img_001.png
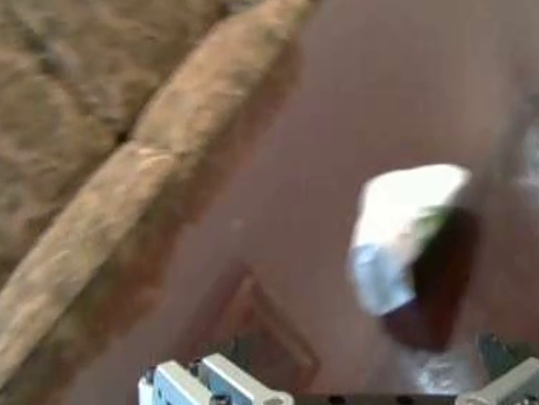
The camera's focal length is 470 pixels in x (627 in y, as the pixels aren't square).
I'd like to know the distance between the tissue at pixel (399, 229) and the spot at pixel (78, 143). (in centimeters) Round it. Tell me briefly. Close to 143cm.
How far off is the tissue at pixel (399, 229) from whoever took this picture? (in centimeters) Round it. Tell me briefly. Close to 30cm.
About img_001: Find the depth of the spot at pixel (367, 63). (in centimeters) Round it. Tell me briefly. It's about 54cm away.
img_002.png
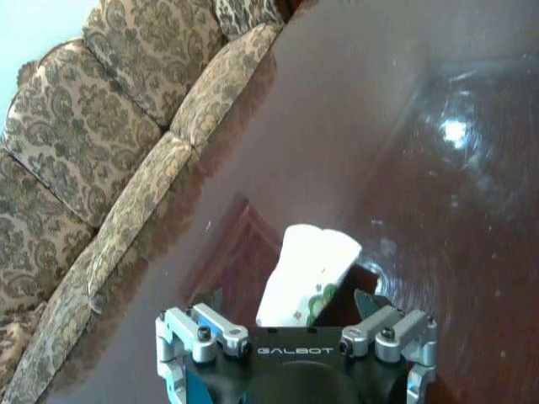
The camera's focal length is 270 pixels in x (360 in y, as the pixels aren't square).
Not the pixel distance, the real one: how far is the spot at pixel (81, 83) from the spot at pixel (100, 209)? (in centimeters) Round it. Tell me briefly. Just about 46cm.
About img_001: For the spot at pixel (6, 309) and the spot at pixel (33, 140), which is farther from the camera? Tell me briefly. It would be the spot at pixel (33, 140).
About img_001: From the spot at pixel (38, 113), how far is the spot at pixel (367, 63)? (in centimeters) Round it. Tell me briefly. Around 128cm, point to point.
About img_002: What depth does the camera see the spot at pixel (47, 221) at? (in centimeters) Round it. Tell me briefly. I'd estimate 131cm.
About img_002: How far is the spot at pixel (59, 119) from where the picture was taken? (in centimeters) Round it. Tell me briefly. It's roughly 129cm from the lens.
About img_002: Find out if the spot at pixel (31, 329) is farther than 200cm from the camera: nope
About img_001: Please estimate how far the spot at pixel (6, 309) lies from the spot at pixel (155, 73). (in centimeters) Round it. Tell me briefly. My estimate is 69cm.
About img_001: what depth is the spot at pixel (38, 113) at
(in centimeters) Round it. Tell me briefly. Estimated at 152cm.
